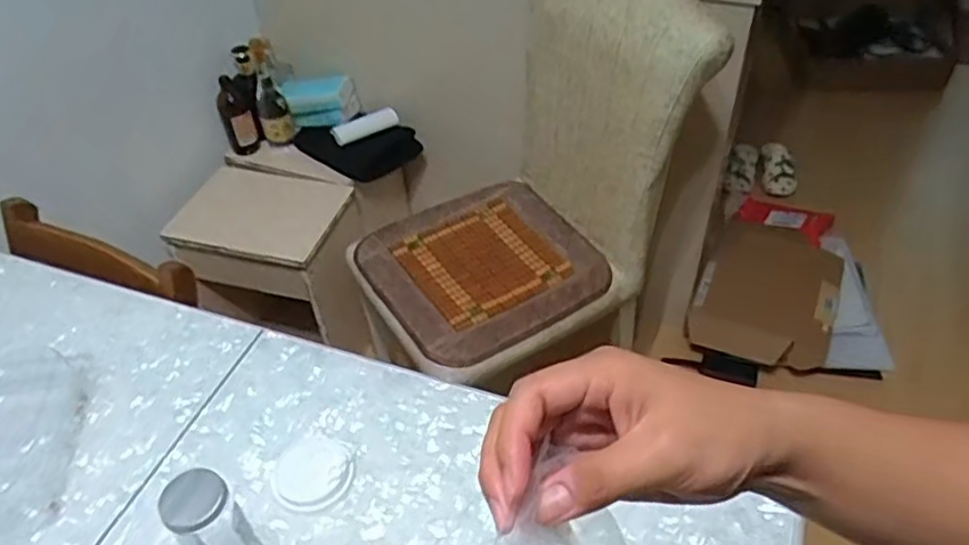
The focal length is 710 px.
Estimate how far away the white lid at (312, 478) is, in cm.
77.4
